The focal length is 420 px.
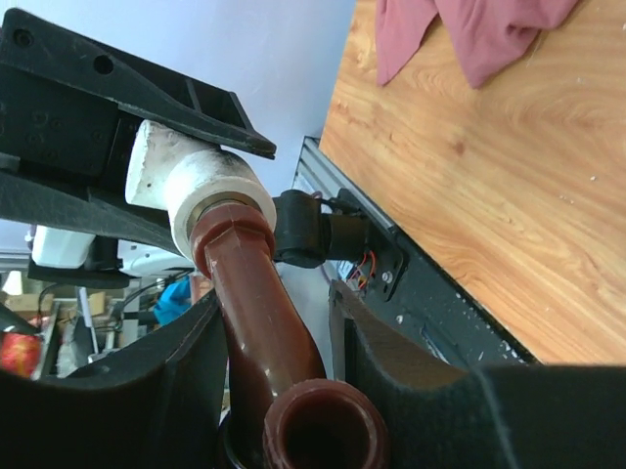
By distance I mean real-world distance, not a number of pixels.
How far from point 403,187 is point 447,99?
0.11 metres

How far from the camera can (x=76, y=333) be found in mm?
687

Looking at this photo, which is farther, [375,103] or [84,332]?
[84,332]

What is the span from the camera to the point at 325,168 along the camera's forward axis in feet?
2.37

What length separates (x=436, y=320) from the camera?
443 mm

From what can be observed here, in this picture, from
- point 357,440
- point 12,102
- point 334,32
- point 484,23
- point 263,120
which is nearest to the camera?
point 357,440

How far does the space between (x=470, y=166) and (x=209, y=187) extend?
335 millimetres

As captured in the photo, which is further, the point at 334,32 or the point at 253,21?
the point at 334,32

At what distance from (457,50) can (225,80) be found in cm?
43.0

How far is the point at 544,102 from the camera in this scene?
34.0 cm

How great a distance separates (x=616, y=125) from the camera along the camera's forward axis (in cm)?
28.9

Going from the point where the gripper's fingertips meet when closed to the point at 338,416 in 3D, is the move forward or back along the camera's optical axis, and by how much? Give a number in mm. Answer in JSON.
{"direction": "back", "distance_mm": 76}

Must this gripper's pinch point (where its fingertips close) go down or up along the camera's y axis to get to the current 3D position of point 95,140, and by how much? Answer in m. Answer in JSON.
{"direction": "up", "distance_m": 0.064}

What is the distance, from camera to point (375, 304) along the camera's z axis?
1.779ft

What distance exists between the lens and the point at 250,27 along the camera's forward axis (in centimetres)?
67.6

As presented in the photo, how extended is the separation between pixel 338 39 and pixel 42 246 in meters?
0.56

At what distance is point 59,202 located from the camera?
0.18 metres

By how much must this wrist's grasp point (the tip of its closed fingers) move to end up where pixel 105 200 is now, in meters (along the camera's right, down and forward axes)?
(-0.079, -0.033, 0.029)

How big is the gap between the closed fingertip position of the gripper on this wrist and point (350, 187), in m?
0.50

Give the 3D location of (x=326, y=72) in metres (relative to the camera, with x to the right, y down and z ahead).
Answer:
(0.023, -0.290, 0.752)

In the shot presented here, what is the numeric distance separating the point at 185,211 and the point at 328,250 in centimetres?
40.1

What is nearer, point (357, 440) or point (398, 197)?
point (357, 440)

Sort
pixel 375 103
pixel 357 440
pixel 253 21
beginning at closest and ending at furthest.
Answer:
pixel 357 440, pixel 375 103, pixel 253 21

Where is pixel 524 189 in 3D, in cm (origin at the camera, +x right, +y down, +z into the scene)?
(17.6, -3.8, 35.4)

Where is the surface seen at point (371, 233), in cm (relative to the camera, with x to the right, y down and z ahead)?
(7.6, -0.2, 55.5)

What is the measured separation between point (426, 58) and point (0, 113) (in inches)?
17.01

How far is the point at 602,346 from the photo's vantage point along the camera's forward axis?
0.29 metres
